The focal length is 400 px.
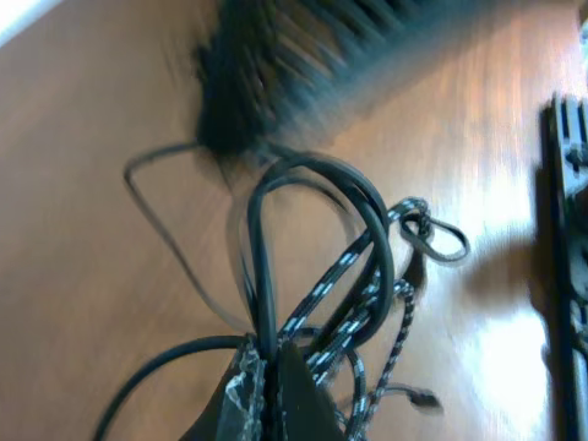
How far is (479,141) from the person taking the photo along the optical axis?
49.5 centimetres

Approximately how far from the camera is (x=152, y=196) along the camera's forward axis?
1.334ft

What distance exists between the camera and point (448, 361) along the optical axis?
1.113 ft

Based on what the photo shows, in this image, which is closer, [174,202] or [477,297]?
[477,297]

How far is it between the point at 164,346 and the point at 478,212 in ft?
1.119

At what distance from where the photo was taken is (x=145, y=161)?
1.419ft

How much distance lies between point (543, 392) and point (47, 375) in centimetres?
40.1

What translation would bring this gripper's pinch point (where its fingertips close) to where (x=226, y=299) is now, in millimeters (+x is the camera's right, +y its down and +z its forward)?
(-55, 36, 256)

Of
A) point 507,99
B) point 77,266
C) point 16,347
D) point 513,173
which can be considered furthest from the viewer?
point 507,99

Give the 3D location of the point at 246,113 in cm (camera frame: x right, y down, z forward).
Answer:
(-1.2, -2.7, 10.1)

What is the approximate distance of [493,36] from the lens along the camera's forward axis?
2.079ft

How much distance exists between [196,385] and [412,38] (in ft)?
0.973

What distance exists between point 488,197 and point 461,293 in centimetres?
12.9

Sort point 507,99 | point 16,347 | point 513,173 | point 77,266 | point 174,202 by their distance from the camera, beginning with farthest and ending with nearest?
point 507,99
point 513,173
point 174,202
point 77,266
point 16,347

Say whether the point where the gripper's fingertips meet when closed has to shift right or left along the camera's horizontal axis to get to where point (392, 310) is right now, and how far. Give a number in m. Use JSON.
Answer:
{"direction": "right", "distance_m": 0.093}

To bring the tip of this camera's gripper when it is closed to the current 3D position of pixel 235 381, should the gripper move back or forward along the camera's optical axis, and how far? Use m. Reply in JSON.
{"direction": "back", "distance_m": 0.023}

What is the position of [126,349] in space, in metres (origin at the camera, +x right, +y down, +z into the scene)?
(-0.138, 0.106, 0.319)

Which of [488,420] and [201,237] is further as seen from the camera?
[201,237]

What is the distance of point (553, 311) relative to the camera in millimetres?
375

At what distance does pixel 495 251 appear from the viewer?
406 millimetres

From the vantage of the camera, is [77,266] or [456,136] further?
[456,136]

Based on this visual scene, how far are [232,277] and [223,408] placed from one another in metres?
0.305

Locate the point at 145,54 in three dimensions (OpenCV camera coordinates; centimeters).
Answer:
(-20.6, -22.9, 53.8)

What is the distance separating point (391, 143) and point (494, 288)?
197 millimetres

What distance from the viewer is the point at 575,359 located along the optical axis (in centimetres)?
33.6

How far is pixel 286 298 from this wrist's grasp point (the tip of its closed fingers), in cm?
26.5

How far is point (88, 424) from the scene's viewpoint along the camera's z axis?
0.940ft
